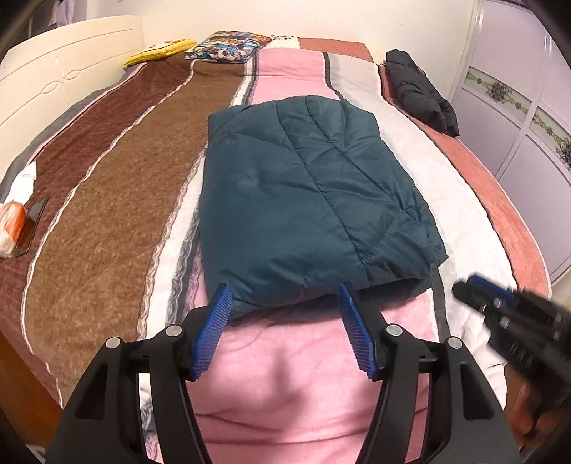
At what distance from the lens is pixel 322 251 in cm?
17.1

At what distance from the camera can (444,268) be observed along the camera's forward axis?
30.2 centimetres

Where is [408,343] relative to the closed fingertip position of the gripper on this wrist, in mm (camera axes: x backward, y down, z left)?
(68, 4, -44)

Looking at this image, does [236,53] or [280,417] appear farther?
[236,53]

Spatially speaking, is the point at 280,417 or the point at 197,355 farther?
the point at 280,417

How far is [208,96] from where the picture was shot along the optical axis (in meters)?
0.574

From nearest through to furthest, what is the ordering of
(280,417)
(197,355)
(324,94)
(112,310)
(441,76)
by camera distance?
(197,355) → (280,417) → (112,310) → (324,94) → (441,76)

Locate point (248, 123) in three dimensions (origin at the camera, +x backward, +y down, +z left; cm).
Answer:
(-24.8, -13.9, 4.6)

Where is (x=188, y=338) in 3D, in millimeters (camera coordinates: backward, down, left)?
(-71, 39, 36)

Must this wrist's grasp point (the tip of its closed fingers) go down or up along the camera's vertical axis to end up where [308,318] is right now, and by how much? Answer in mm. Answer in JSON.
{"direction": "down", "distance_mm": 60}

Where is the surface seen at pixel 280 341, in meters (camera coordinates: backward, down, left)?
(-0.219, 0.114, 0.005)

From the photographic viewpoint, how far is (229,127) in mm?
266

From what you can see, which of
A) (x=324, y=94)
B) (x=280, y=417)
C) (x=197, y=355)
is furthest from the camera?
(x=324, y=94)

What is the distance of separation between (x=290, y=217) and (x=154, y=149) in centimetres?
37.4

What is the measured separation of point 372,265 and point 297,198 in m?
0.086

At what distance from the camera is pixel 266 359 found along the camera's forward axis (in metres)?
0.206

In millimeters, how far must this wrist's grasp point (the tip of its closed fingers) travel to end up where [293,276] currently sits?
41

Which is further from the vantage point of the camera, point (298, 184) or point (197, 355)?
point (298, 184)

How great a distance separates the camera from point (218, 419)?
16.2cm

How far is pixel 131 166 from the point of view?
0.342 m

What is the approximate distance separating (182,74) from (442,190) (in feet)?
3.994

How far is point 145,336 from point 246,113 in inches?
12.15

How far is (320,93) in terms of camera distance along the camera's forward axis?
703 millimetres

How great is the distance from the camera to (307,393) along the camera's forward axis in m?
0.189

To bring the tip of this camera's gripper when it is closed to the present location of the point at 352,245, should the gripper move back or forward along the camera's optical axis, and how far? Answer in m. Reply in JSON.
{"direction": "forward", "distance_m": 0.044}

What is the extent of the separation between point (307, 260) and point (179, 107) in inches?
23.21

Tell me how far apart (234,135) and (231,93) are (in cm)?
51.2
